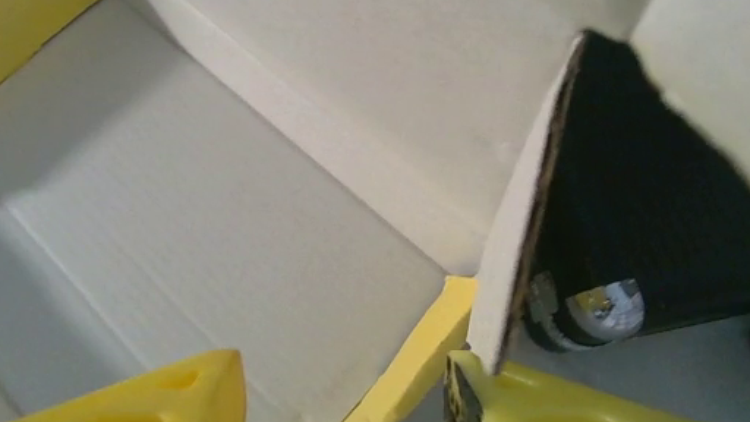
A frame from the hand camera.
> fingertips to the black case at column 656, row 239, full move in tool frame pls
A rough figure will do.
Right: 4in, down: 1in and forward: 3in.
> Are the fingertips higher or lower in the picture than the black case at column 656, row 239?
Lower.
